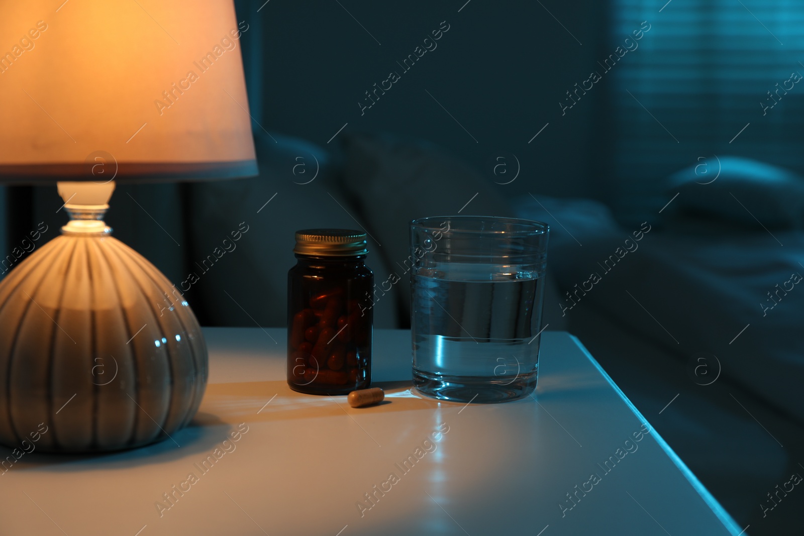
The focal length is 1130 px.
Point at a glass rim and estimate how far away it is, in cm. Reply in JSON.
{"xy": [502, 219], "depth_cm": 66.2}
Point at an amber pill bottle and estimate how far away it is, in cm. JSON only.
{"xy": [329, 313], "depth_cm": 62.8}
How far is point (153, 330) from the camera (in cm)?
54.6
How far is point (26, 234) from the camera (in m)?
0.841
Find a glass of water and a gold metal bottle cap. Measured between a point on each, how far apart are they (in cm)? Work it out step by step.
Glass of water: at (476, 306), depth ≈ 62.6 cm
Gold metal bottle cap: at (330, 242), depth ≈ 62.2 cm
Offset across the image ≈ 8.7 cm
Depth offset = 62.6 − 62.2 = 0.4 cm
Total distance = √(offset across the image² + depth offset²) = √(8.7² + 0.4²) = 8.7 cm
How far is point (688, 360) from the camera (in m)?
0.974
